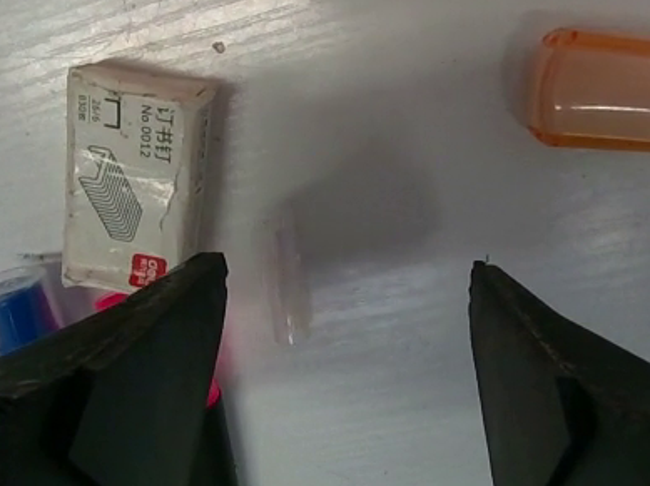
| extra depth of pixel (299, 186) over pixel (602, 107) | 25 mm. |
| pixel (642, 2) camera distance | 146 mm. |
| distance camera to pixel (19, 318) | 164 mm. |
| measured depth of pixel (617, 246) | 168 mm. |
| lens-to-pixel (563, 24) distance | 149 mm. |
| pixel (462, 369) camera depth | 185 mm. |
